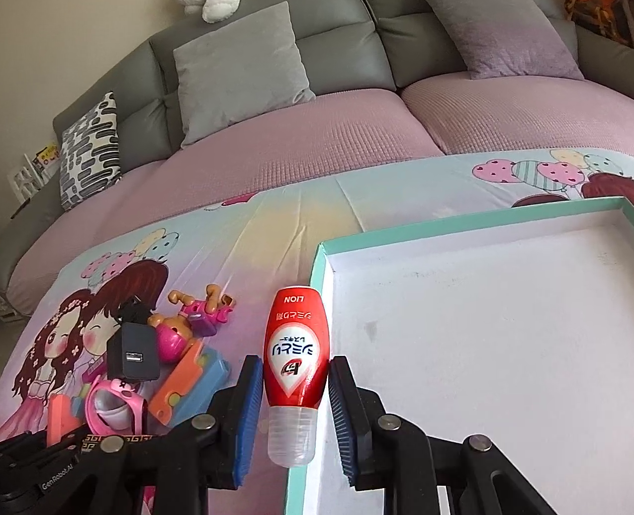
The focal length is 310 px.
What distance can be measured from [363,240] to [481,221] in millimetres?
93

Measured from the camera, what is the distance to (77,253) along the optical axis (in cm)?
61.9

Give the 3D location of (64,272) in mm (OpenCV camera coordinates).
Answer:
(-505, 18, 463)

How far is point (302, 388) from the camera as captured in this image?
0.109 m

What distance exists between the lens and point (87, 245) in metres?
0.623

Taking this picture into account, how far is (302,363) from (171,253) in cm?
30.2

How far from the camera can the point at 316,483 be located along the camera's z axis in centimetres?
13.1

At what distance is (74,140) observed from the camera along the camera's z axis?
2.831 feet

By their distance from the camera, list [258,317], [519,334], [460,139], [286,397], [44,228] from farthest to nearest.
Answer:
[44,228]
[460,139]
[258,317]
[519,334]
[286,397]

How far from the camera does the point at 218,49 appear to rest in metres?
0.725

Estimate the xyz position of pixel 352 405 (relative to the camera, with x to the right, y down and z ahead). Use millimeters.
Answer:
(11, 44, 84)

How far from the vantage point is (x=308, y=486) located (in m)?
0.124

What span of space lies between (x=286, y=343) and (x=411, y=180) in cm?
26.2

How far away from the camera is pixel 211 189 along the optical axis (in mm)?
496

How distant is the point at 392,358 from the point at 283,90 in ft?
2.478

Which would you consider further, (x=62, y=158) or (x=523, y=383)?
(x=62, y=158)

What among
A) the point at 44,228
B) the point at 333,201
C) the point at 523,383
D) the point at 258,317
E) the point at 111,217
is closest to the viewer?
the point at 523,383

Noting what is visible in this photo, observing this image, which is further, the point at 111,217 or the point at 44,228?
the point at 44,228

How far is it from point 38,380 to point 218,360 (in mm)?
317

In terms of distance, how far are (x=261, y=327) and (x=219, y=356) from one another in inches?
1.64

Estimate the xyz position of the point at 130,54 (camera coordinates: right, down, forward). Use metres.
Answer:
(-0.743, -0.875, 0.890)

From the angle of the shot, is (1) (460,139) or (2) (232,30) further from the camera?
(2) (232,30)

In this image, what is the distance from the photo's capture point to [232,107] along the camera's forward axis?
741 mm
